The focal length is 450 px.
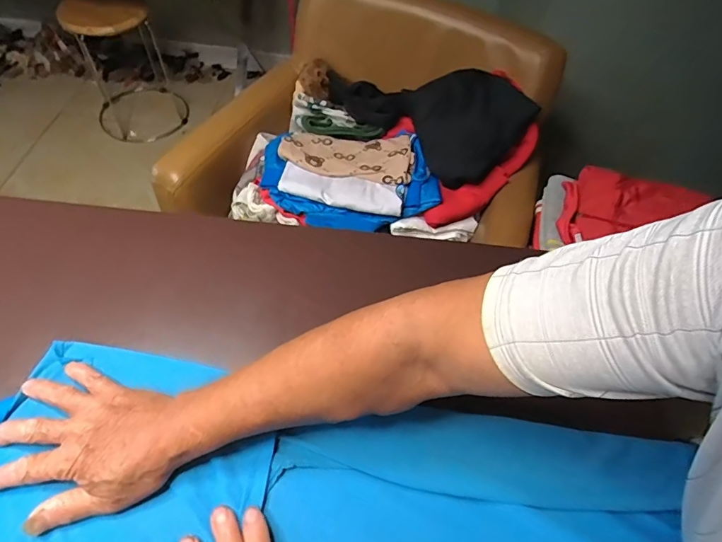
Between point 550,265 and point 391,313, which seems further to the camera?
point 391,313

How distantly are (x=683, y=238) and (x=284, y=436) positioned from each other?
0.357 metres

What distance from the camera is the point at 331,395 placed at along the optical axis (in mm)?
349

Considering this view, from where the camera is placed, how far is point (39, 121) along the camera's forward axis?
1.720 metres

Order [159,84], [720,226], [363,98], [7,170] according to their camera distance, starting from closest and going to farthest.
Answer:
[720,226]
[363,98]
[7,170]
[159,84]

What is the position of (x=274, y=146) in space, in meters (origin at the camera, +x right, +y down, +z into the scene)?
(-0.175, -0.253, 0.906)

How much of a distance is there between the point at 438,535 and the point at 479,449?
0.275ft

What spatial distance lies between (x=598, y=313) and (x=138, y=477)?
375 mm

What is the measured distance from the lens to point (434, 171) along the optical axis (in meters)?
0.859

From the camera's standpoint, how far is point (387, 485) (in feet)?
1.362

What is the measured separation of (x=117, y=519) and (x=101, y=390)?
0.378 ft

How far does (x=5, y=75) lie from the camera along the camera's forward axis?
186.5cm

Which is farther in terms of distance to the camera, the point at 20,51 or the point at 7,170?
the point at 20,51

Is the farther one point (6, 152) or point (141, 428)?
point (6, 152)

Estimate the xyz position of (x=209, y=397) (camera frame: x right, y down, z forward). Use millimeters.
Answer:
(-128, 107, 380)

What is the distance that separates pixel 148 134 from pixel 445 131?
1.373 meters

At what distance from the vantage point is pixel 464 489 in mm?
415

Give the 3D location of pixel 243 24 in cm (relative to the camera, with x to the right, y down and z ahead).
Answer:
(-39.8, -83.6, 151.8)

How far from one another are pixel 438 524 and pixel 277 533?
5.67 inches

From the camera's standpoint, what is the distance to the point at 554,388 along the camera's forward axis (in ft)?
0.917

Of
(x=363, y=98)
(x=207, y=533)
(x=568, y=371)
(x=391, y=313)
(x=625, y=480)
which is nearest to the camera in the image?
(x=568, y=371)

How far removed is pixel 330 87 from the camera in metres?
0.961

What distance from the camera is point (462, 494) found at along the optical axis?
41.3 cm
